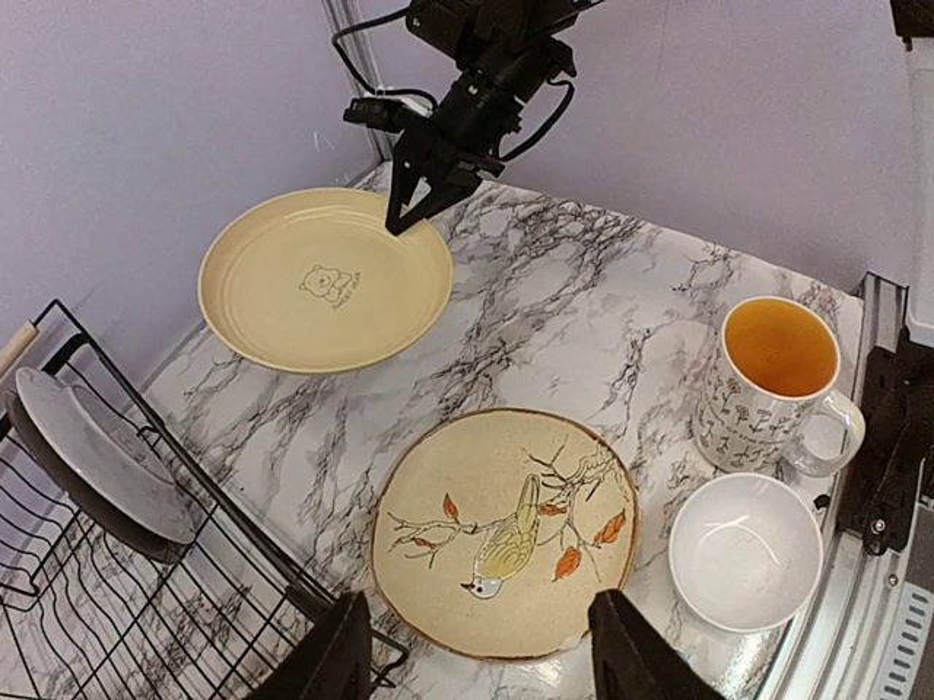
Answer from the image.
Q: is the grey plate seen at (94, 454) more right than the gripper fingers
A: No
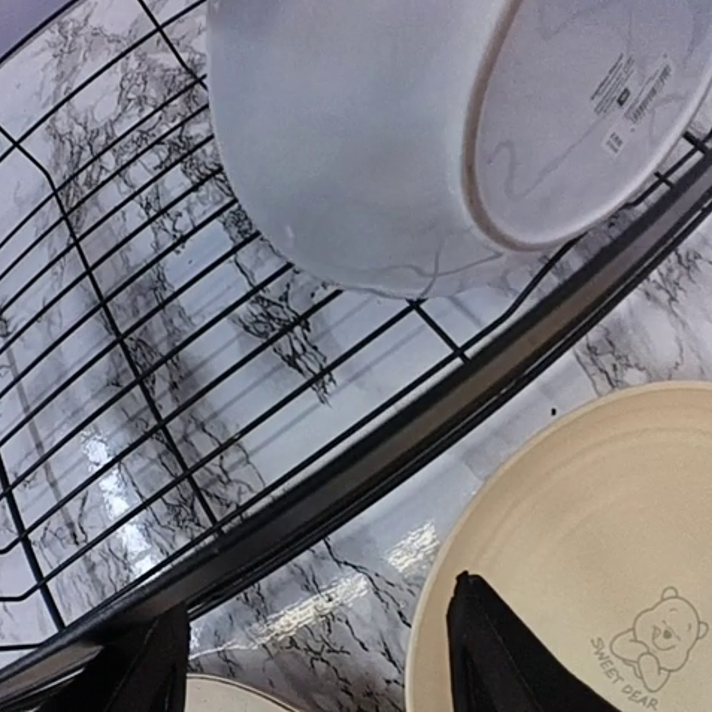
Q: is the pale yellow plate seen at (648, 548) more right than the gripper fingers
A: Yes
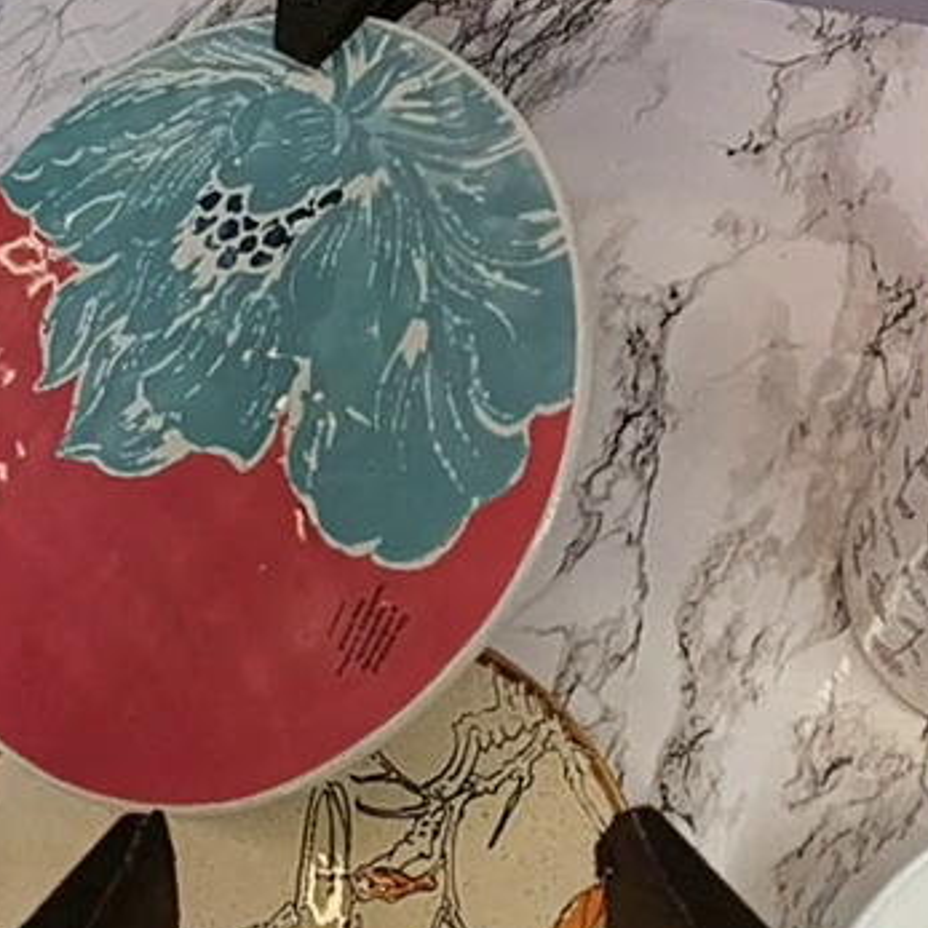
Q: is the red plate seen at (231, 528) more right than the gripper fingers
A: No
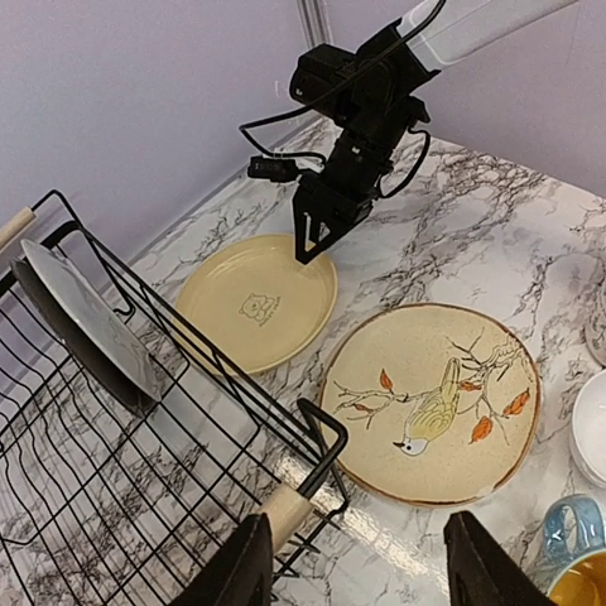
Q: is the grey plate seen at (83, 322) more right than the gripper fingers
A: No
